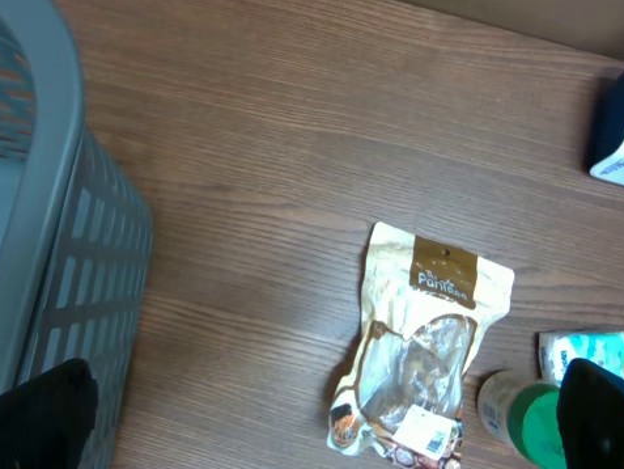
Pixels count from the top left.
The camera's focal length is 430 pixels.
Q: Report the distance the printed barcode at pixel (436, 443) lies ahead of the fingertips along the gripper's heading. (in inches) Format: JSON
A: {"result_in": 7.6}
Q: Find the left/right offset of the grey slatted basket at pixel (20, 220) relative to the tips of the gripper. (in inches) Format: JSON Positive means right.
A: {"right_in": -4.1}
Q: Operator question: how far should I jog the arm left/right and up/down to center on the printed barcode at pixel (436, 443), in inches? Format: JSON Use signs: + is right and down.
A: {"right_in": 4.7, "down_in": 10.6}
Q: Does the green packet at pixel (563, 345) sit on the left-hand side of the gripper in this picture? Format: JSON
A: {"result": false}
